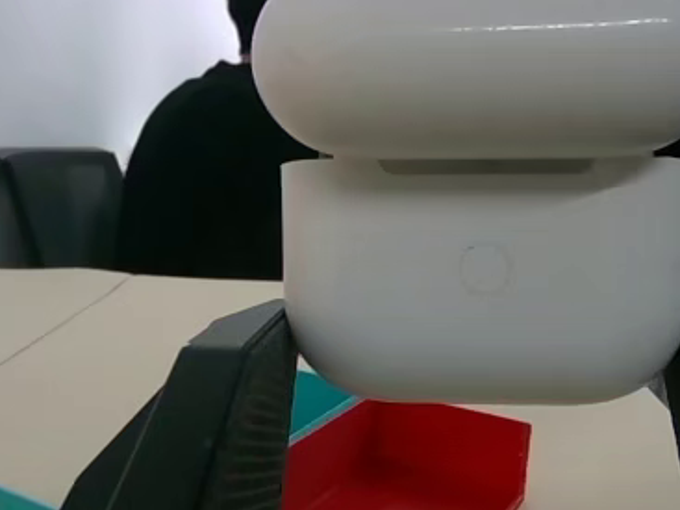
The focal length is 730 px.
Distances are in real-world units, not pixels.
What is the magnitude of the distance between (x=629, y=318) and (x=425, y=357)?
0.024 metres

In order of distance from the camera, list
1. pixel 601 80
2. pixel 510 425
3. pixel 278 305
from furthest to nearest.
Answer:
pixel 510 425
pixel 278 305
pixel 601 80

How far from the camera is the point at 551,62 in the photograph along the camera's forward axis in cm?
7.1

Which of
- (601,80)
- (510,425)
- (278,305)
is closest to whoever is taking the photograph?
(601,80)

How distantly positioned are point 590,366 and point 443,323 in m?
0.018

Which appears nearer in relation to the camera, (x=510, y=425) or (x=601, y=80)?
(x=601, y=80)

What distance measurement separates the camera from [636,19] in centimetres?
7.0

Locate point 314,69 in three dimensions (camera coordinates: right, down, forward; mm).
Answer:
(-3, -19, 77)

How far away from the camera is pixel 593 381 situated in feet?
0.274

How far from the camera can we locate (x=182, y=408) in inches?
2.82

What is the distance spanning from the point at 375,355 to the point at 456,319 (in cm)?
1.1

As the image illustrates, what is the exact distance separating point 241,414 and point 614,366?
0.043m

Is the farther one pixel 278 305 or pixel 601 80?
pixel 278 305

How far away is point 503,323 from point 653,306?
0.70 inches

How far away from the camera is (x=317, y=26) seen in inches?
3.00

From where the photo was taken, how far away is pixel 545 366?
84mm

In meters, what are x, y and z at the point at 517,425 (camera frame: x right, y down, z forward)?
(0.076, 0.074, 0.306)

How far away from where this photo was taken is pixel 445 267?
0.280 feet

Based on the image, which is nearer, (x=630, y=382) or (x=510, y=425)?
(x=630, y=382)

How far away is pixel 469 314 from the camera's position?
8.5 cm

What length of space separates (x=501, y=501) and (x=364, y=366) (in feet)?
0.840

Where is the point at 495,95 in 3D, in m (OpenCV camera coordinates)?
(0.016, -0.016, 0.073)

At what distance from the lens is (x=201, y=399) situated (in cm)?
7.3
